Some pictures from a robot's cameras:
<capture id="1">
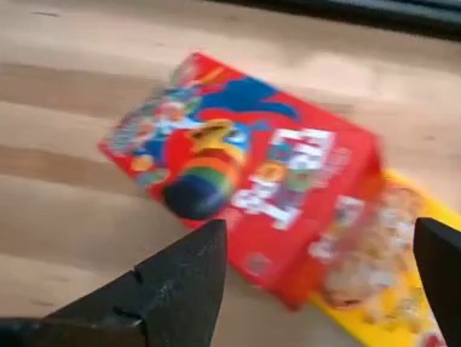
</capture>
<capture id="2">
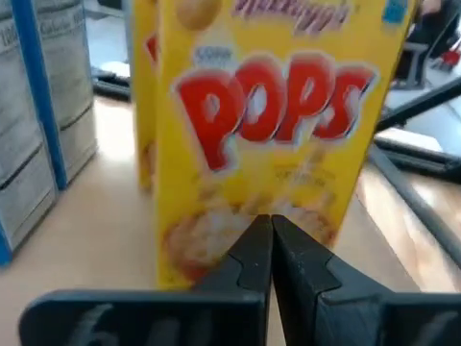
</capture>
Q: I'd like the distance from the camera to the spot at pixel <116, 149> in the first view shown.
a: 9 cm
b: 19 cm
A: b
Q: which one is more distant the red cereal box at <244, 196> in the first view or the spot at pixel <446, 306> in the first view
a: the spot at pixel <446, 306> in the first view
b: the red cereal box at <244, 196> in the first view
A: b
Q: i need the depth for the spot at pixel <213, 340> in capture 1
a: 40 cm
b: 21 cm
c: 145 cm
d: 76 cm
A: b
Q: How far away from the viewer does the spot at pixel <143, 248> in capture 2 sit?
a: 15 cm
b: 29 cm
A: a
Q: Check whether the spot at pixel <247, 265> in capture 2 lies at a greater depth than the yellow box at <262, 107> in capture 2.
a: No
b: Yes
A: a
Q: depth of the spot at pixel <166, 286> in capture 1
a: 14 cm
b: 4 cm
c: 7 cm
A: c
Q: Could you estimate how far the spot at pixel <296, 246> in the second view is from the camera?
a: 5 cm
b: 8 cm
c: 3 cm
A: b
